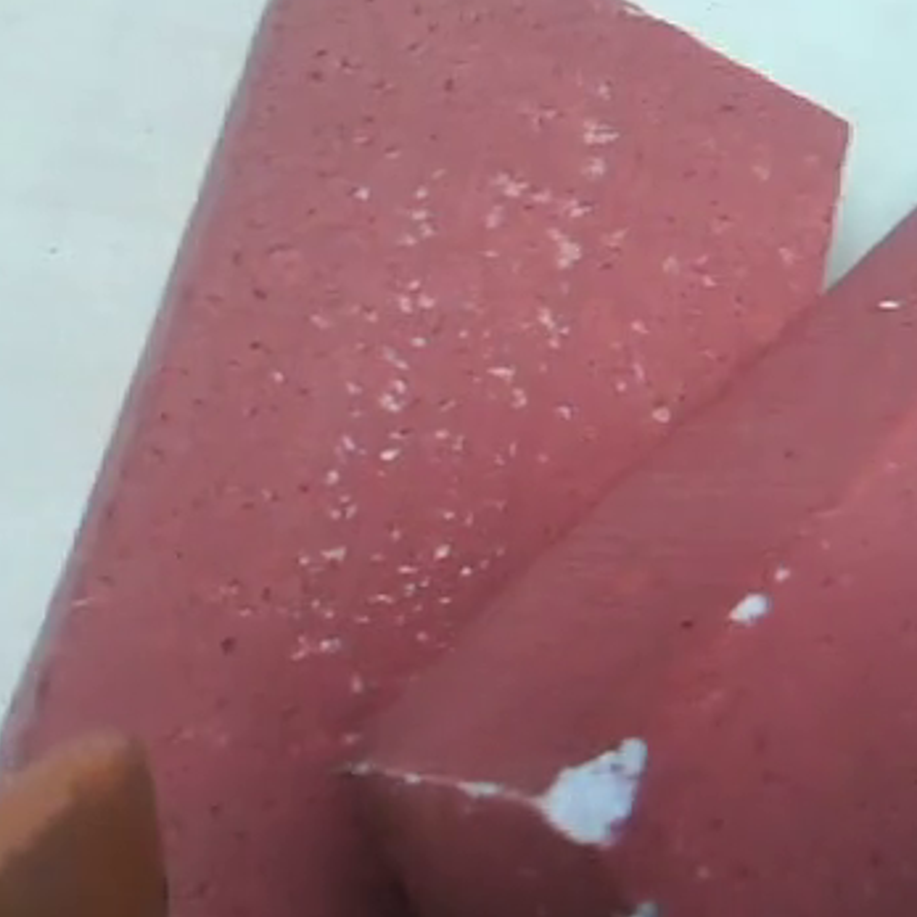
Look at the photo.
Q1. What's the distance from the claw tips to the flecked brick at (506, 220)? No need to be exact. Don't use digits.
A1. fifteen centimetres

